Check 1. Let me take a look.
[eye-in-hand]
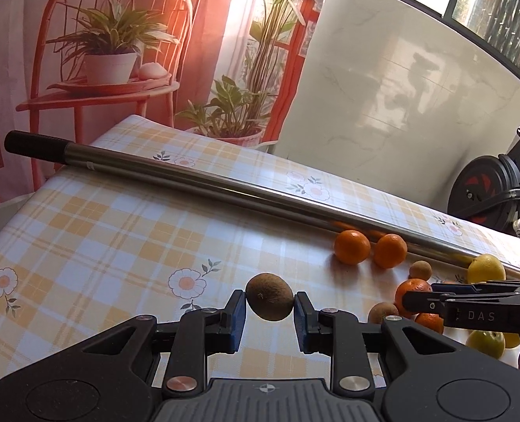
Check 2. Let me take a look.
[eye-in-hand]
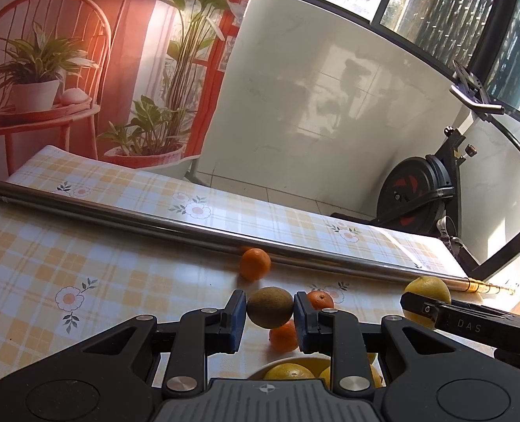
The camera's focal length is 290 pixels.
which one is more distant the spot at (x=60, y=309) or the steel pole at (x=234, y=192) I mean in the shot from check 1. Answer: The steel pole at (x=234, y=192).
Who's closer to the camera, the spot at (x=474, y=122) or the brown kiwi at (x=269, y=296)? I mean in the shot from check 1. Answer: The brown kiwi at (x=269, y=296).
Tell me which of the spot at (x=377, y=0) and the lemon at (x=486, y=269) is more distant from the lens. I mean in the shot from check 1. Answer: The spot at (x=377, y=0).
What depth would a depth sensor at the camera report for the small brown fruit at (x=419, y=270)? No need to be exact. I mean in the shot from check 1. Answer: 29 centimetres.
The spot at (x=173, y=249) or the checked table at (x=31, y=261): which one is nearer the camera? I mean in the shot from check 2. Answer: The checked table at (x=31, y=261).
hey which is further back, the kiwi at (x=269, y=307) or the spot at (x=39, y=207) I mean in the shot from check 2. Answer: The spot at (x=39, y=207).
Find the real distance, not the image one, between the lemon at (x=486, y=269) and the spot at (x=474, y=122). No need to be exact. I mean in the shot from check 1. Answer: 137 centimetres.
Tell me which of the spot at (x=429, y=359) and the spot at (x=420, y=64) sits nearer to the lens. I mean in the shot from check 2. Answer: The spot at (x=429, y=359).
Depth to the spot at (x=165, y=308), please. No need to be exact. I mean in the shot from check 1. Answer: 21 centimetres.
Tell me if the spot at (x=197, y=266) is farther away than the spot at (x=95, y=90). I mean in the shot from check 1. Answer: No.
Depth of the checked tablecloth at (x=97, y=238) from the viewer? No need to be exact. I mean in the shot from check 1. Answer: 24 centimetres.
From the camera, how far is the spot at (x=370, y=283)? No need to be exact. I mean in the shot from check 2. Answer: 42 centimetres.
